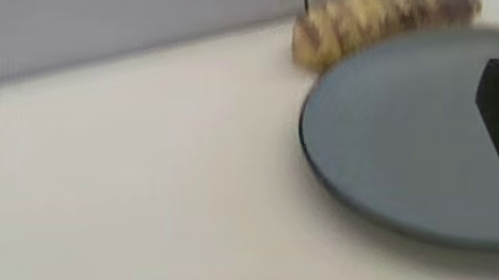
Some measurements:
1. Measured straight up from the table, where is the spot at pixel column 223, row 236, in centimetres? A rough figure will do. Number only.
0
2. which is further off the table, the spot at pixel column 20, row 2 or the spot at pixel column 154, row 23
spot at pixel column 20, row 2
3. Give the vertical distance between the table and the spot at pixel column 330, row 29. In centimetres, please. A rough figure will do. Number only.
3
